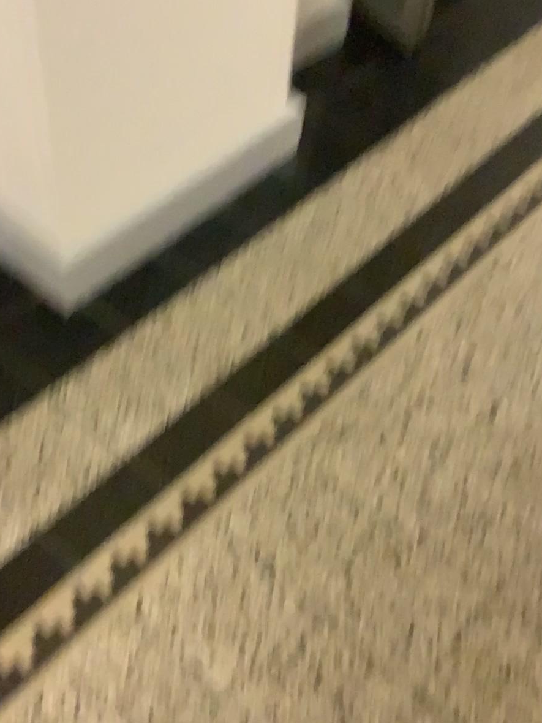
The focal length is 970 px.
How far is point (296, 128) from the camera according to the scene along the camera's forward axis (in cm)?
214

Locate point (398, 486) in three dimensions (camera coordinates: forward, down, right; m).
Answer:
(1.68, 0.21, 0.22)

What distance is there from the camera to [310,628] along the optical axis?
149 cm

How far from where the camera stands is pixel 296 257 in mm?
2135

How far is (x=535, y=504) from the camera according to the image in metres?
1.66

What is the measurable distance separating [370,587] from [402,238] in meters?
0.78

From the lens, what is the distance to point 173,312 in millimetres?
1936

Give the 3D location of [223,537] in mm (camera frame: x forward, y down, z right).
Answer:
(1614, 291, -79)

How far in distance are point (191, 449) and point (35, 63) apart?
71 cm

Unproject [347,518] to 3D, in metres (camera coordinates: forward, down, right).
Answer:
(1.64, 0.26, 0.13)

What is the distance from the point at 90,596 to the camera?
1477 millimetres

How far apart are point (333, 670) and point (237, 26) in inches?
46.6

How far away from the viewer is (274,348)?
6.32ft

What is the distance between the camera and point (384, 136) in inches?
83.8

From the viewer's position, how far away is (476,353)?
1875mm

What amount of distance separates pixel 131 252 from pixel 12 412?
1.32 ft
